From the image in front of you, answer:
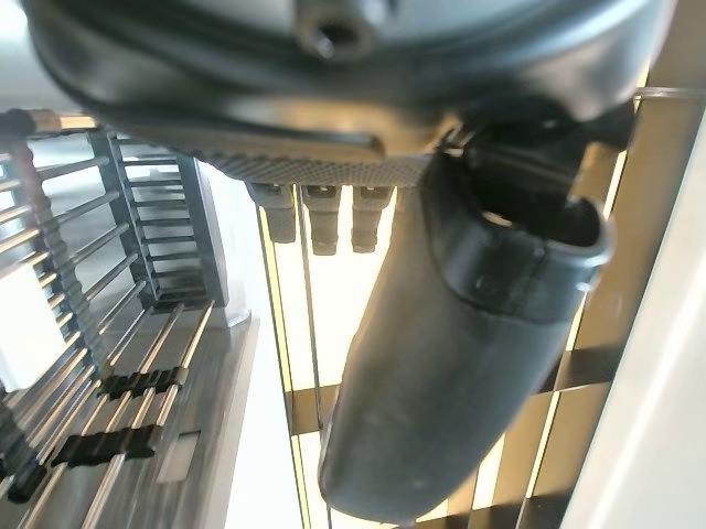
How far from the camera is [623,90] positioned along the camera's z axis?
1.93 inches

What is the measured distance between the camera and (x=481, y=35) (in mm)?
43

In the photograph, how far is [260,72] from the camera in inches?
1.83

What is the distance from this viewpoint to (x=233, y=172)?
0.077 m

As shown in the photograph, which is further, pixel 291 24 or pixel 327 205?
pixel 327 205

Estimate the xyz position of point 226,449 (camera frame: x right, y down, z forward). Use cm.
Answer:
(-12.1, 14.5, 29.4)

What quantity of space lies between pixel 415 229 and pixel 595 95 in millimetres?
32

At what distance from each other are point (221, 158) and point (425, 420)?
0.217ft

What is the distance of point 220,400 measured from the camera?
0.343m

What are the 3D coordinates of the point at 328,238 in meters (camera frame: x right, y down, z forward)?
(-0.017, -0.018, 0.145)

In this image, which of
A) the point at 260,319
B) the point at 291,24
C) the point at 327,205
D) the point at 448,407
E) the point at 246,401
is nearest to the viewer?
the point at 291,24

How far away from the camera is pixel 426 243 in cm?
5.3

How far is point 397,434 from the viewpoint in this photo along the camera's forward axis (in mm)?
70

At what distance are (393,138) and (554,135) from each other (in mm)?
25

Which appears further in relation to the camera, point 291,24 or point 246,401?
point 246,401

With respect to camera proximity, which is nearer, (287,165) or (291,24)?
(291,24)

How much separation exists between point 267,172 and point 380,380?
5.3cm

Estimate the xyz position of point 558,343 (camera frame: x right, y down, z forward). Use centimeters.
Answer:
(3.3, 1.1, 5.8)

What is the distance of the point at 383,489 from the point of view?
8.1cm

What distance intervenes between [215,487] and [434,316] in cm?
28.6

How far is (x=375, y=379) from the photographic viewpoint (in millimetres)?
67

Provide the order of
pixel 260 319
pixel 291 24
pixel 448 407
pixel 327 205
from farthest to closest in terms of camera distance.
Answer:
pixel 260 319 > pixel 327 205 > pixel 448 407 > pixel 291 24

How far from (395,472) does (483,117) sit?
0.241 ft
